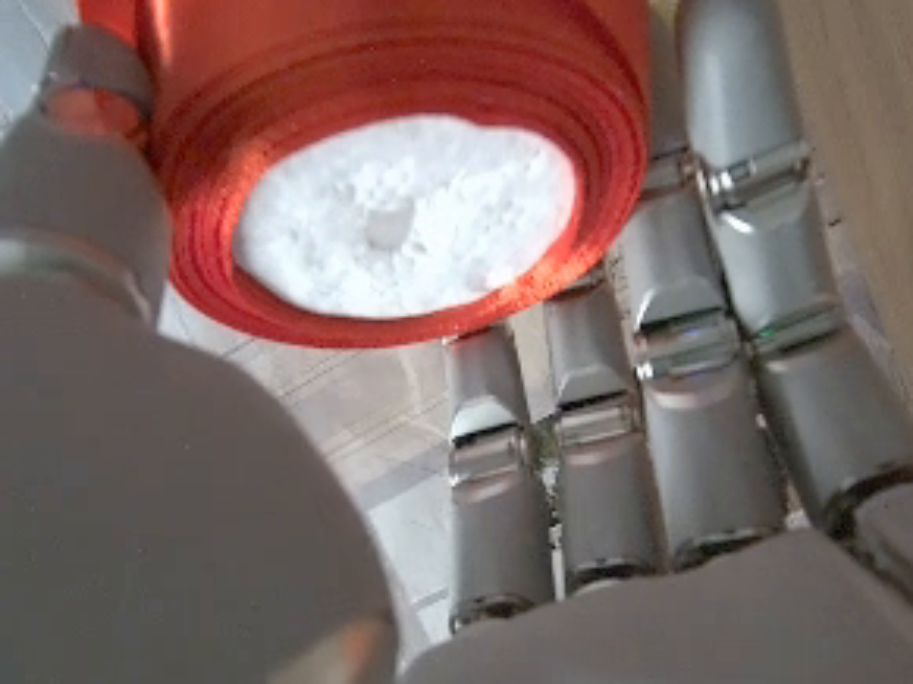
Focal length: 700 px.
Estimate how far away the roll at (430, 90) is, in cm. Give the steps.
Actual size ~ 6.3 cm
Edge pixels: (155, 90), (644, 90)
Apparent size = 644 - 155 = 489 px
Distance from the camera = focal length * actual size / apparent size = 700 * 6.3 / 489 = 9.0 cm
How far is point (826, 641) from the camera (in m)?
0.061
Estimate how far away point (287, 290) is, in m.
0.109
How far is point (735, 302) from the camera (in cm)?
10.8
